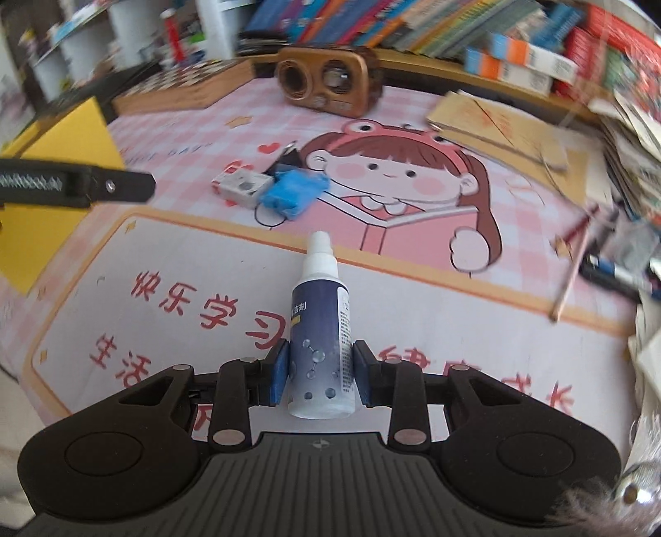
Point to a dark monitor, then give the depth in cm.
no dark monitor in view
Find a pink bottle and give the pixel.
no pink bottle in this image
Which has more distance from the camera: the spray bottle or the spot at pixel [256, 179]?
the spot at pixel [256, 179]
